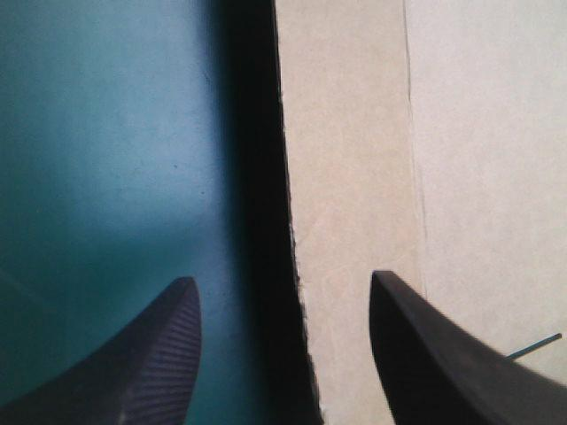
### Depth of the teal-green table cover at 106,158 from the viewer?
Looks like 17 cm.

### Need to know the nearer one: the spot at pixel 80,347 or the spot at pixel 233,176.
Pretty sure it's the spot at pixel 80,347.

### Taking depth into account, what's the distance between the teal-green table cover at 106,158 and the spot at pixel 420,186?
~16 cm

